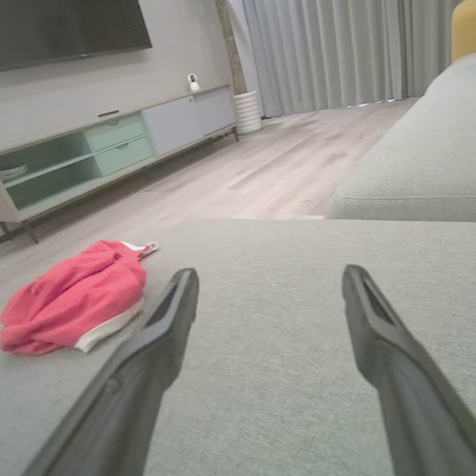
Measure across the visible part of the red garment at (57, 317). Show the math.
Real size ~ 15.0 cm
Edges: (6, 351), (140, 262)
Size in pixels = sqrt((140 - 6)**2 + (351 - 262)**2) = 161 px
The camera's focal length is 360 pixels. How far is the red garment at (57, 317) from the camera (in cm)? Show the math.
Distance from the camera = focal length * real size / size in pixels = 360 * 15.0 / 161 = 33.5 cm
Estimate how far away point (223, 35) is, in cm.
341.7
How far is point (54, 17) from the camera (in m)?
2.121
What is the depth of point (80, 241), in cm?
176.5
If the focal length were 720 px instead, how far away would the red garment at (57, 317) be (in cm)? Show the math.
Distance from the camera = focal length * real size / size in pixels = 720 * 15.0 / 161 = 67.1 cm
